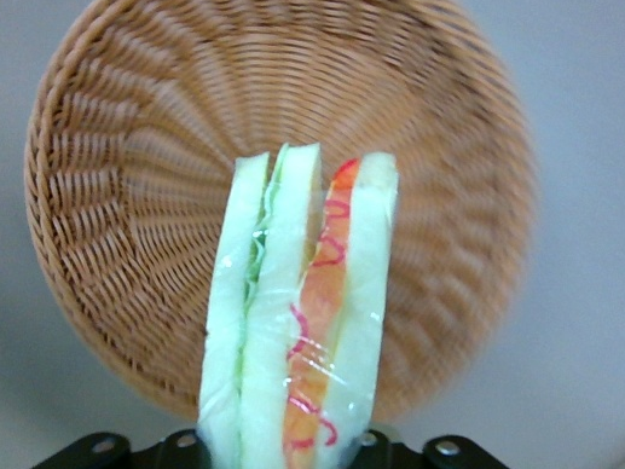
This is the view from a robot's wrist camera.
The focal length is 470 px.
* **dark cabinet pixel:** Not in view
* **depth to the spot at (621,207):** 30 centimeters
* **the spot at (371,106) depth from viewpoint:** 29 centimeters
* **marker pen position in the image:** Marker pen not found
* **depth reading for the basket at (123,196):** 32 centimeters
